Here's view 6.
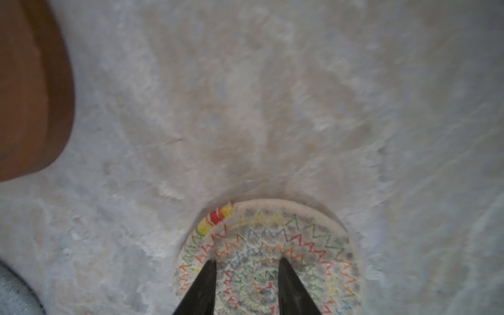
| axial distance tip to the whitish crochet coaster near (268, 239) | 6 mm |
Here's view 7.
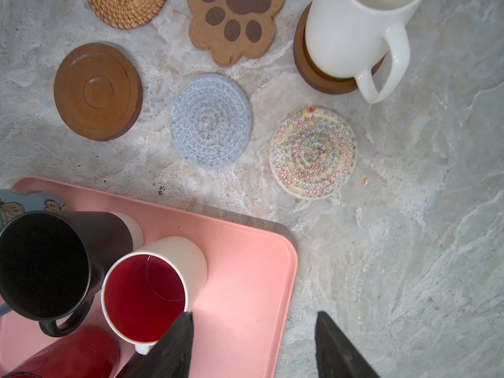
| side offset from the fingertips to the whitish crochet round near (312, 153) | 83 mm right |
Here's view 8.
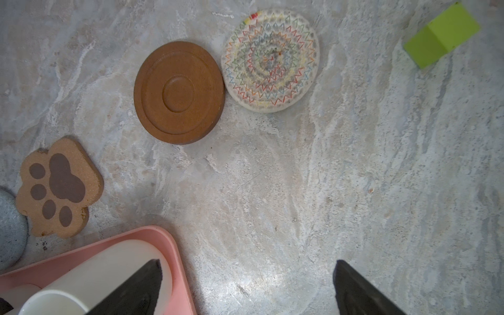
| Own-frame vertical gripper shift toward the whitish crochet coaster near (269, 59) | up |
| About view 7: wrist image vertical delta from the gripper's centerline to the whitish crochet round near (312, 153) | 21 mm up |
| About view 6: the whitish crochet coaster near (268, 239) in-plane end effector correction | 15 mm right; 15 mm up |
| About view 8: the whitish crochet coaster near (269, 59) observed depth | 199 mm |
